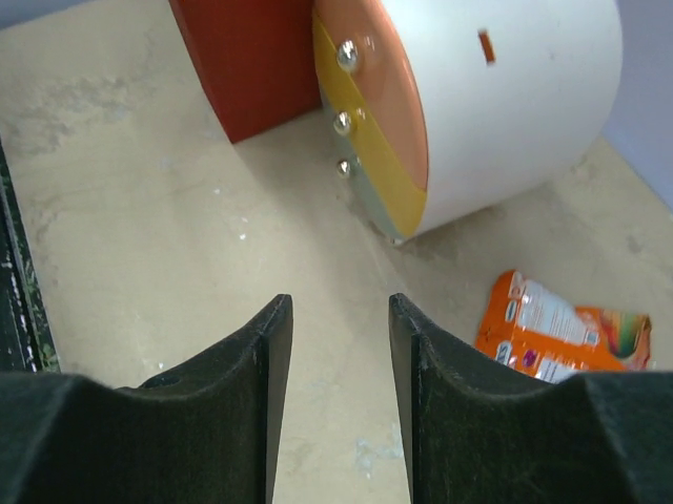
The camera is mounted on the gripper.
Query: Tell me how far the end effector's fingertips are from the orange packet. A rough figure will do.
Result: Distance is 33 centimeters.
